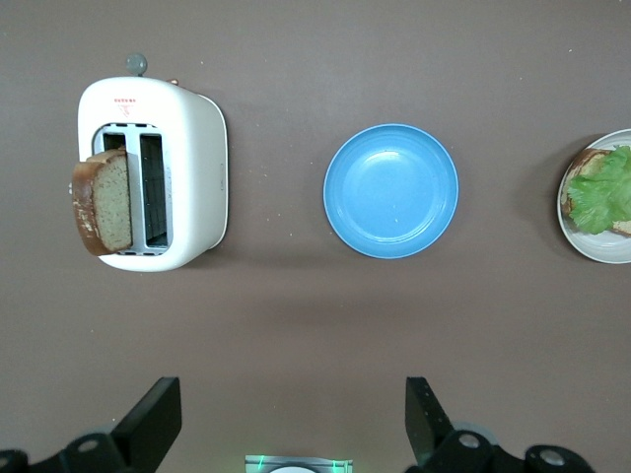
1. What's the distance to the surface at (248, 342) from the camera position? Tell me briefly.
Estimated at 64.4 centimeters.
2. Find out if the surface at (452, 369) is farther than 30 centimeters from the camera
Yes.
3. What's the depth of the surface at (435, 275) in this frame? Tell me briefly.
About 61.2 centimeters.
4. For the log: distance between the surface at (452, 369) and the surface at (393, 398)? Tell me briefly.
I'd say 11.2 centimeters.
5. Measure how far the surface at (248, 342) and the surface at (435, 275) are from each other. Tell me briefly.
That's roughly 32.7 centimeters.
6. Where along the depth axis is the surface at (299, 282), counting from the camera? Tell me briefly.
Maybe 62.0 centimeters.
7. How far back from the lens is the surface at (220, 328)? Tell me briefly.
Estimated at 64.1 centimeters.
